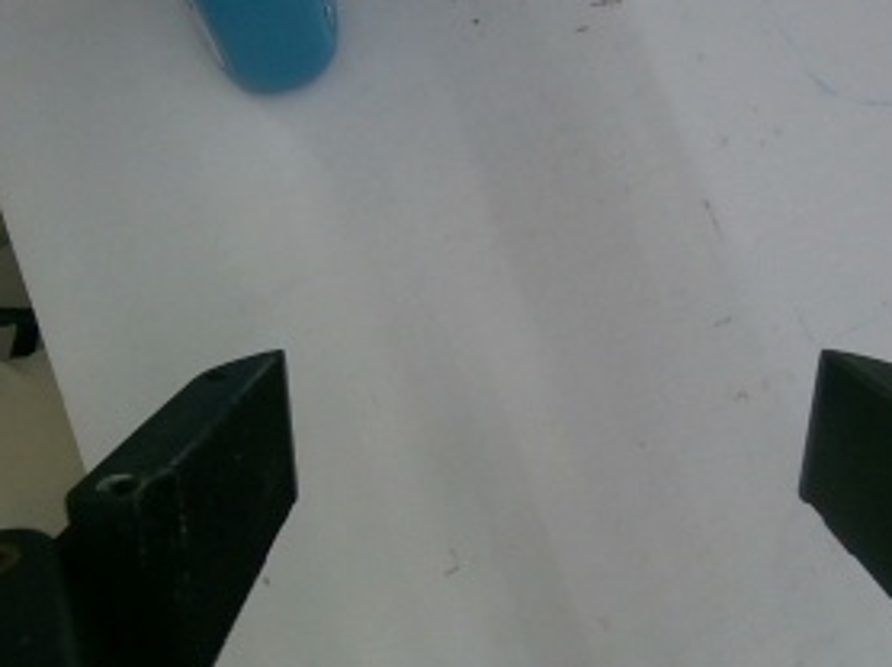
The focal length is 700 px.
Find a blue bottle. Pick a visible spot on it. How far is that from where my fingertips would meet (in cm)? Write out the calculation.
Where the fingertips would meet: at (541, 392), depth ≈ 11.2 cm
Blue bottle: at (264, 8), depth ≈ 21.6 cm
Ahead = object depth - fingertip depth = 21.6 - 11.2 = 10.4 cm
Right of the fingertips ≈ -7.8 cm
Down from the fingertips ≈ -11.3 cm
Distance = √(ahead² + right² + down²) = √(10.4² + (-7.8)² + (-11.3)²) = 17.2 cm
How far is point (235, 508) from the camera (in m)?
0.079
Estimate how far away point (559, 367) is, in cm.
24.5
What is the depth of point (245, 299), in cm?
24.4
